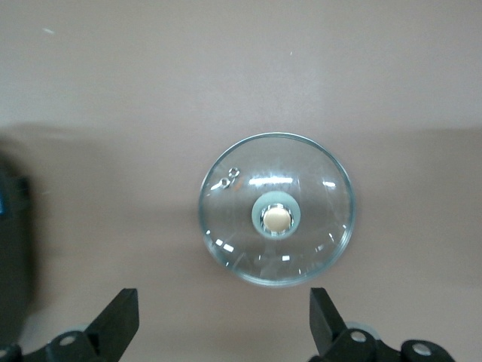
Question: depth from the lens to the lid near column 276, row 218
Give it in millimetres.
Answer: It's roughly 408 mm from the lens.

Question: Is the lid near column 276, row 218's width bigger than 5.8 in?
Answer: Yes

